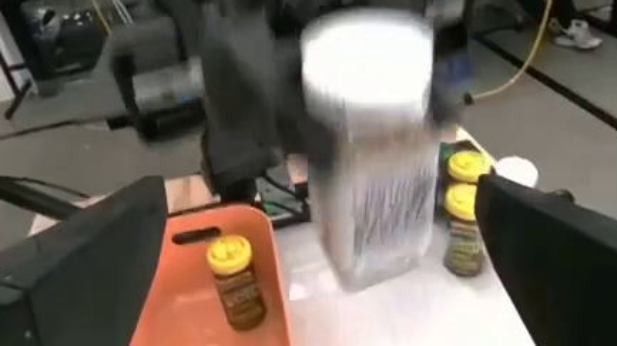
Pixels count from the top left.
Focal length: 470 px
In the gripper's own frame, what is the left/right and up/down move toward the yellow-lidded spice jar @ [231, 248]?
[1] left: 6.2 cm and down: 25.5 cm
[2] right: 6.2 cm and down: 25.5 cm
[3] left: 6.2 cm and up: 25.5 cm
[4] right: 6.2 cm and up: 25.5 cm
1

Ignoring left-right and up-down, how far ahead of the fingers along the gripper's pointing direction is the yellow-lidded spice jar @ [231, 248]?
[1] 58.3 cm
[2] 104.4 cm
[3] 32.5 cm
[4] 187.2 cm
3

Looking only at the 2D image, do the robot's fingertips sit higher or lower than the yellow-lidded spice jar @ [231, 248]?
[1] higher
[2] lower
1

